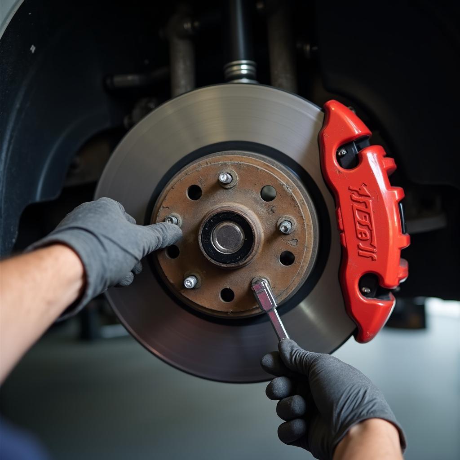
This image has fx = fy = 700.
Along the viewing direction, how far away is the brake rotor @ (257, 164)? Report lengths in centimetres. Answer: Roughly 77.3 cm
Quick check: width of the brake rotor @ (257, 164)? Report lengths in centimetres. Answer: Roughly 33.3 cm
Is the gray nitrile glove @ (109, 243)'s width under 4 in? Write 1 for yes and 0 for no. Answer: 1
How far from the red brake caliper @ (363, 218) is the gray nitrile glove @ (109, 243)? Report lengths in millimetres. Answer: Roughly 272 mm
